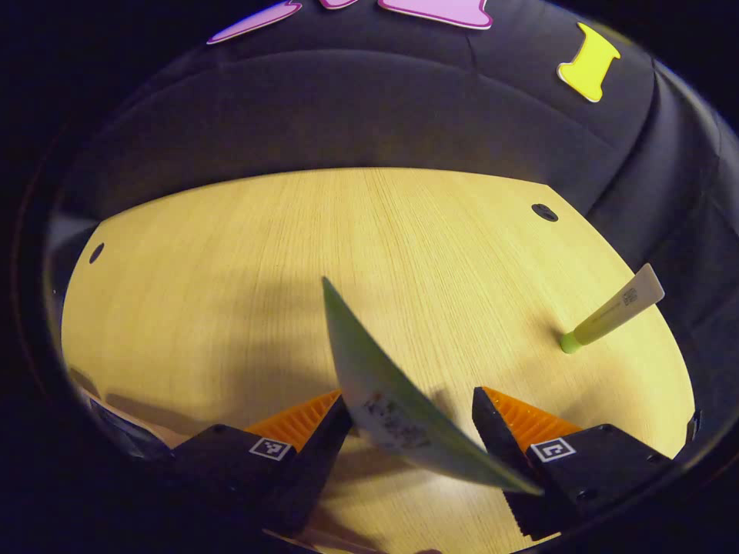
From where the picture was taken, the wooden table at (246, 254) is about 24.8cm away.
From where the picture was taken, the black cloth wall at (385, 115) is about 29.4cm away.
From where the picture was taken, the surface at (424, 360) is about 18.2cm away.
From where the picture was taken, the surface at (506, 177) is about 43.2cm away.
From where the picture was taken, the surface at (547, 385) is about 15.9cm away.
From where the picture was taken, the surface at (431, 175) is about 39.2cm away.
